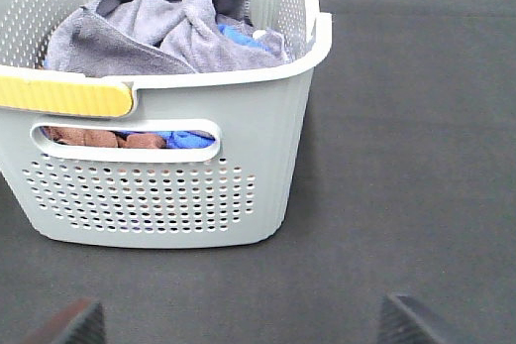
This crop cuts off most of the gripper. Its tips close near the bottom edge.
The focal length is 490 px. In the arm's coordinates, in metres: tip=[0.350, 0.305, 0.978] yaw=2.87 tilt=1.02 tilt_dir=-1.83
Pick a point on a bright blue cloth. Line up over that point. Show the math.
Bright blue cloth: pixel (229, 32)
Going straight down, the gripper lands: below the image
Gap right in the image ≈ -0.011 m
Gap up in the image ≈ 0.407 m
Image right, in the arm's axes = (cos(yaw), sin(yaw)) = (cos(2.87), sin(2.87)) = (-0.963, 0.268)
Image up, in the arm's axes = (-sin(yaw), cos(yaw)) = (-0.268, -0.963)
Move = gap right * image right + gap up * image up = -0.011 * (-0.963, 0.268) + 0.407 * (-0.268, -0.963) = (-0.098, -0.395) m
Target = tip + move = (0.350, 0.305) + (-0.098, -0.395) = (0.252, -0.090) m
Length of the move = sqrt((-0.098)^2 + (-0.395)^2) = 0.407 m
Lined up to begin with (within 0.02 m)? 0.407 >= 0.02, so no
